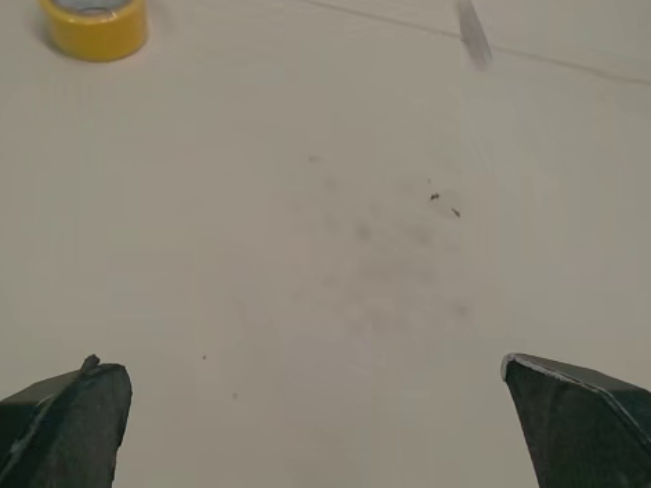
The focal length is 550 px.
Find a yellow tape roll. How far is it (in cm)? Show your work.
Pixel: (93, 15)
Edge pixels: (47, 23), (147, 23)
Size in pixels = 147 - 47 = 100 px
True size ≈ 4.3 cm
Depth = focal length × true size / size in pixels = 550 × 4.3 / 100 = 23.6 cm
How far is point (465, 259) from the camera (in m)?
0.223
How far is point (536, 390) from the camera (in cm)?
9.1
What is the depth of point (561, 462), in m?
0.083
